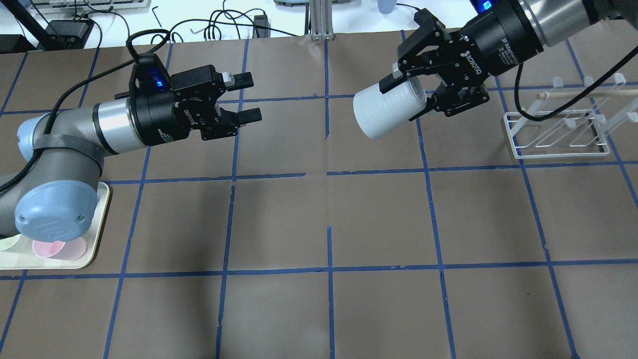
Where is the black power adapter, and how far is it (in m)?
(262, 20), 1.217 m
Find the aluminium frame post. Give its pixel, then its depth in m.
(321, 11), 0.968 m
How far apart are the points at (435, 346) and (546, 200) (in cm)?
43.5
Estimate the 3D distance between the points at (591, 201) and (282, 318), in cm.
76.4
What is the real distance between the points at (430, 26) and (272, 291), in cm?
61.1
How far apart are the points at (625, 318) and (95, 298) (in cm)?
113.9
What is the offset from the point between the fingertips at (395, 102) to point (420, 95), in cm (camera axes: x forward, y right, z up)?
-1.3, 3.3, 0.6
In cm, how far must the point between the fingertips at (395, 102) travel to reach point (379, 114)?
3.9
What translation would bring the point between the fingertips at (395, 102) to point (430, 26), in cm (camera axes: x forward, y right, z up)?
-9.4, 2.1, 6.7
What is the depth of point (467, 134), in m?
0.91
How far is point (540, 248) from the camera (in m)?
0.78
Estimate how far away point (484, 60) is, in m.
0.39
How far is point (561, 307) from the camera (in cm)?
72.7
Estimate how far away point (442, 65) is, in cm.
42.1
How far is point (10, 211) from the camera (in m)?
0.40
